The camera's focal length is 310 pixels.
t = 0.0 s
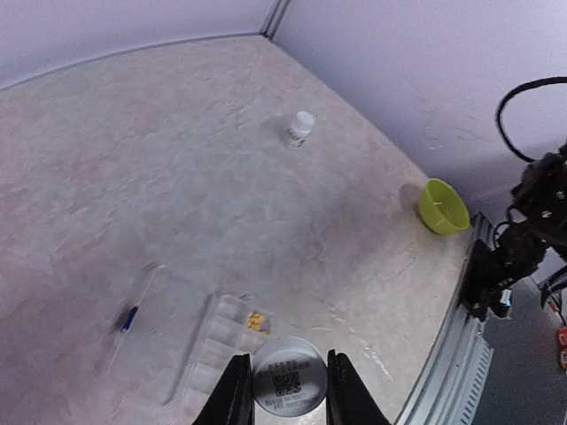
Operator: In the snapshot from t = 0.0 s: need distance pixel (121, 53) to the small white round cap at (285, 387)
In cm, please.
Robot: Approx. 62.4 centimetres
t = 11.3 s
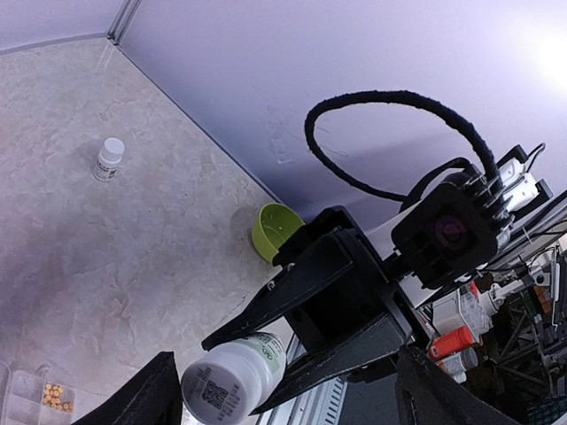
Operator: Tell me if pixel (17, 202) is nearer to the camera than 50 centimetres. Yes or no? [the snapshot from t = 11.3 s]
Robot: Yes
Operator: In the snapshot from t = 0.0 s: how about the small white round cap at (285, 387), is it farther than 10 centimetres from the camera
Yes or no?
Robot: No
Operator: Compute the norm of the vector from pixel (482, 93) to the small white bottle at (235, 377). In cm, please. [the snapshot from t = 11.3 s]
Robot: Approx. 62.1 centimetres
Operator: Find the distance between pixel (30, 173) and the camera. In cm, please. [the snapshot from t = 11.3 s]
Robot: Approx. 30.9 centimetres
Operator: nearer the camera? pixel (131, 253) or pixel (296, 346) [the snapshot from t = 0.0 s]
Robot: Pixel (296, 346)
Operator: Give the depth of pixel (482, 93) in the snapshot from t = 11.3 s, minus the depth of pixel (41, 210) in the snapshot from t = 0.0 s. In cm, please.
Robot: 21.0 centimetres
